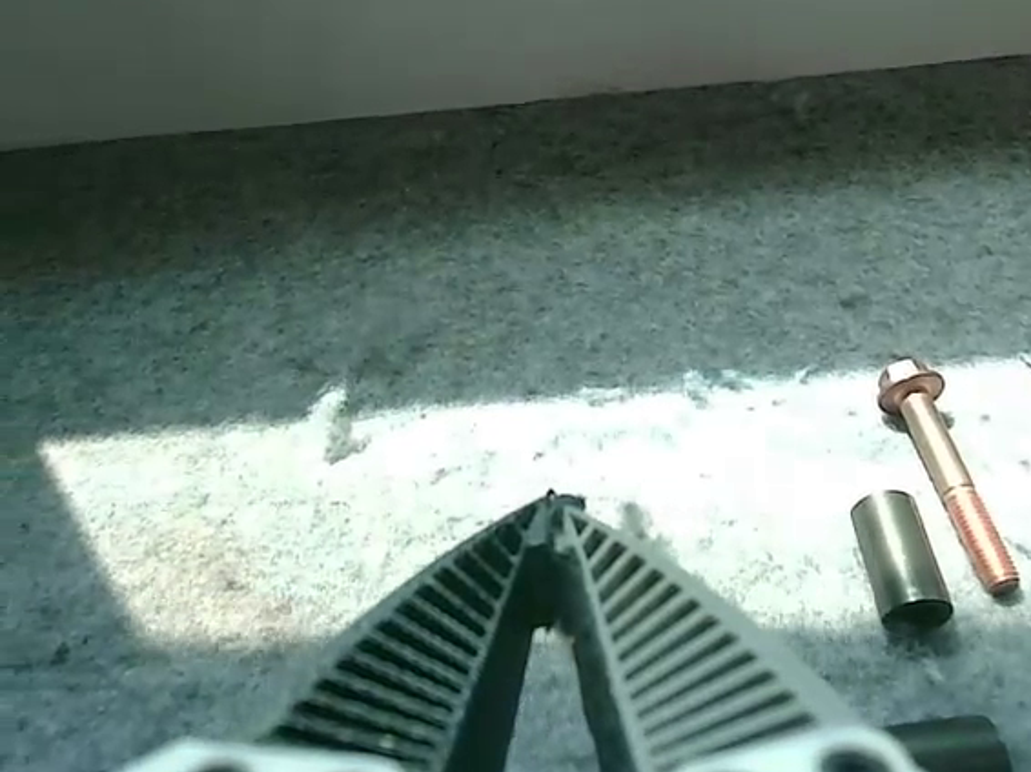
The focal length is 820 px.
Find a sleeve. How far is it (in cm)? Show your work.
Location: (902, 559)
Opposite edges: (881, 492), (920, 626)
Apparent size = √((920 - 881)² + (626 - 492)²) = 140 px
True size ≈ 3.6 cm
Depth = focal length × true size / apparent size = 820 × 3.6 / 140 = 21.1 cm
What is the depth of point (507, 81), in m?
0.414
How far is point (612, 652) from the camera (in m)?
0.098
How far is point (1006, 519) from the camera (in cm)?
23.4
